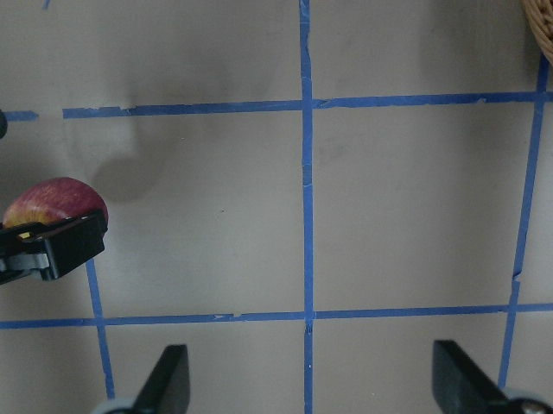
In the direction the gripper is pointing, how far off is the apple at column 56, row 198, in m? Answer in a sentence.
Looking down the gripper's axis, the fingertips are behind the apple at column 56, row 198 by 0.177 meters.
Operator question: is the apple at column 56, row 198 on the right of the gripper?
no
